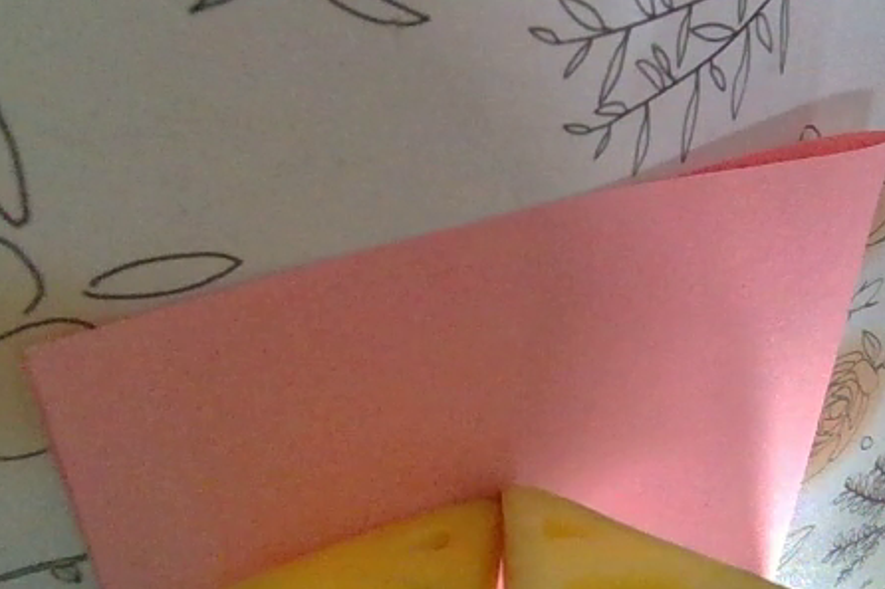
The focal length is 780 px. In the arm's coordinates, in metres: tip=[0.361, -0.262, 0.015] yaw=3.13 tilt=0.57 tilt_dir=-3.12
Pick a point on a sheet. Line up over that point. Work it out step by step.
Sheet: pixel (493, 334)
Spot straight below the gripper: (494, 527)
Offset right in the picture: about 0.000 m
Offset up in the picture: about 0.029 m
Picture right, in the arm's axes = (cos(yaw), sin(yaw)) = (cos(3.13), sin(3.13)) = (-1.000, 0.012)
Picture up, in the arm's axes = (-sin(yaw), cos(yaw)) = (-0.012, -1.000)
Move = offset right * picture right + offset up * picture up = 0.000 * (-1.000, 0.012) + 0.029 * (-0.012, -1.000) = (0.000, -0.029) m
Goal = tip + move = (0.361, -0.262) + (0.000, -0.029) = (0.361, -0.291) m
Distance to move = sqrt(0.000^2 + (-0.029)^2) = 0.029 m
Lined up already (within 0.02 m)? 0.029 >= 0.02, so no
